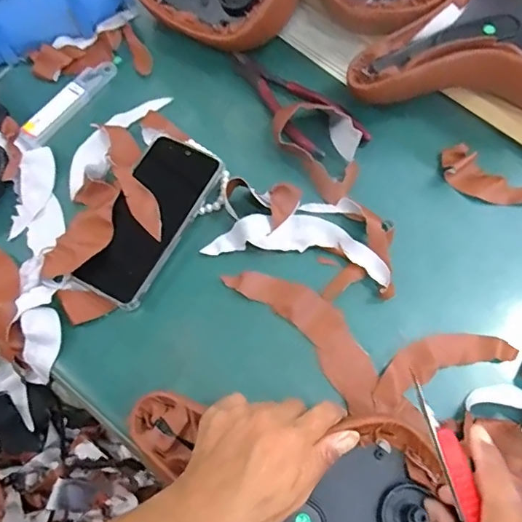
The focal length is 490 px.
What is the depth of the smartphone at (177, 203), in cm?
44.0
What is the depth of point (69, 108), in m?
0.487
